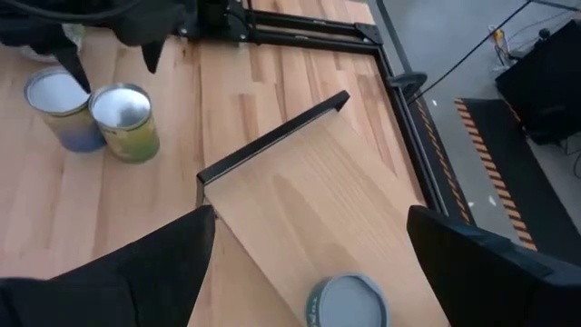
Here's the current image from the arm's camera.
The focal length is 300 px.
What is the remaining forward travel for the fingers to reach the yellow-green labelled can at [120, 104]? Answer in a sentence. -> The fingertips would draw level with the yellow-green labelled can at [120, 104] after a forward move of 0.261 m.
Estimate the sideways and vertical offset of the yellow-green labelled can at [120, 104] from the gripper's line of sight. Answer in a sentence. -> The alignment correction needed for the yellow-green labelled can at [120, 104] in the gripper's frame is 0.215 m left and 0.000 m up.
